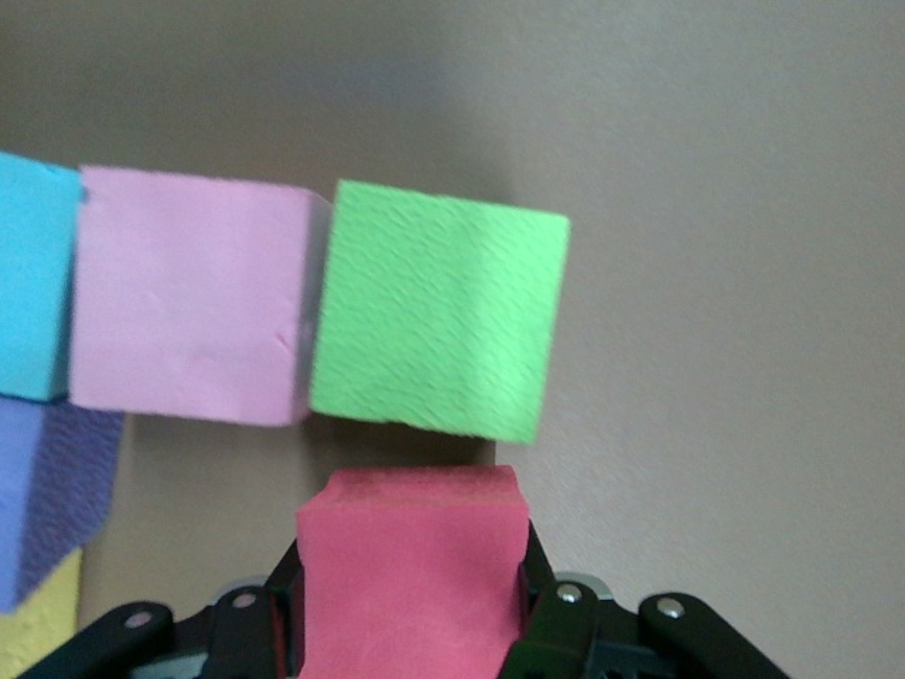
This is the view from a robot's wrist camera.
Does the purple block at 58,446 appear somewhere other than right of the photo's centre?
Yes.

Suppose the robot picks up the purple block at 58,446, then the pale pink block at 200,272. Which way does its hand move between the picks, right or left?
Right.

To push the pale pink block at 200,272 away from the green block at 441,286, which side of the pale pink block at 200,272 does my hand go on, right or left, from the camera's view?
Right.

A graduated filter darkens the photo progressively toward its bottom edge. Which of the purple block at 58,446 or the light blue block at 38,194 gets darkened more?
The purple block.

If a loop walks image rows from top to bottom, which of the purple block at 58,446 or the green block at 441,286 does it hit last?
The purple block.

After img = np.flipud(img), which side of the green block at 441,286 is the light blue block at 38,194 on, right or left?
Left.

